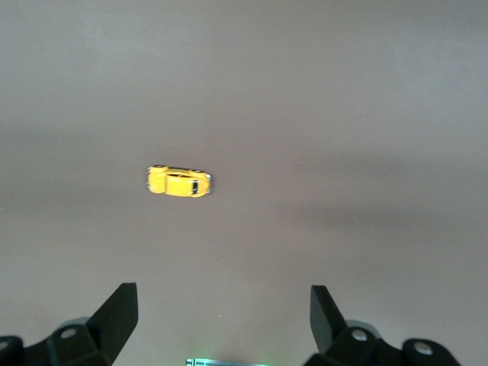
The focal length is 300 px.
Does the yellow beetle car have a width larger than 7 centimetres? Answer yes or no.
no

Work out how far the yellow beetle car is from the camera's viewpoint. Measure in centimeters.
~50 centimetres

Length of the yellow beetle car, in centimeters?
~11 centimetres

